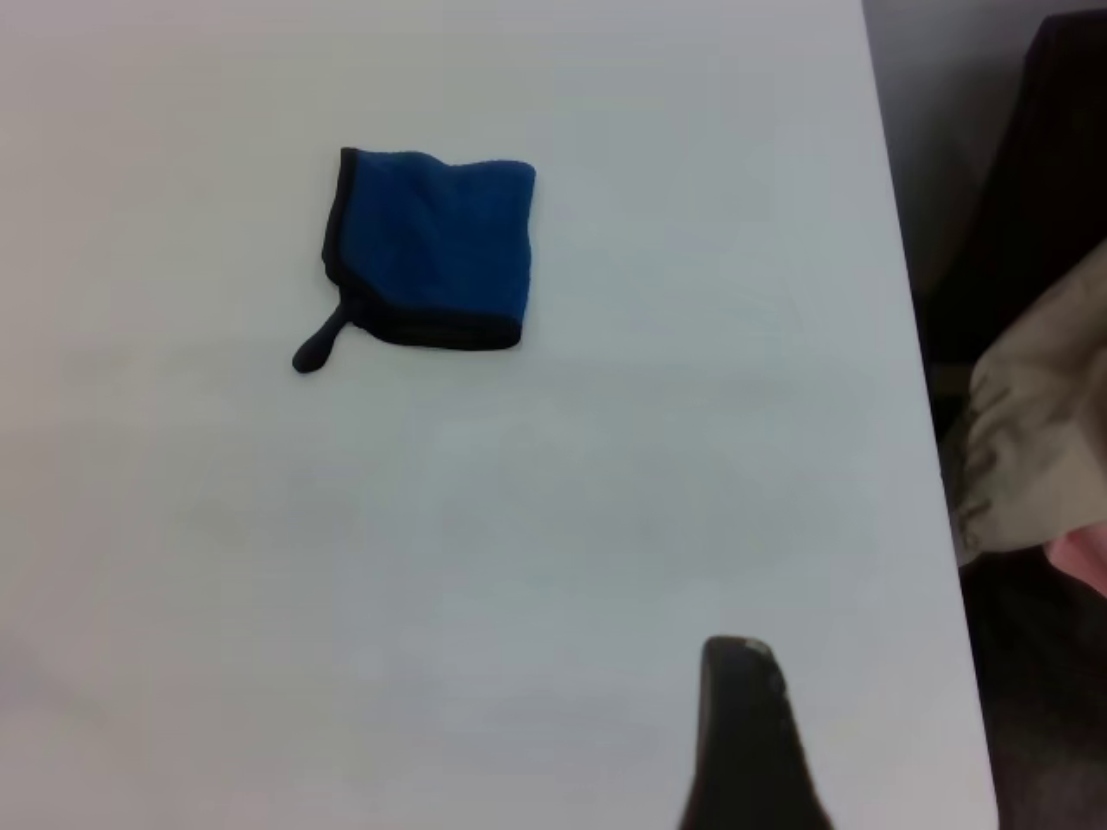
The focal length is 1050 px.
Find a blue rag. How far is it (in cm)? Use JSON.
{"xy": [429, 255], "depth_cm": 55.4}
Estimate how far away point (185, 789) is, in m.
0.44
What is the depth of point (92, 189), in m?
0.58
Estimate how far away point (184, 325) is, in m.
0.54
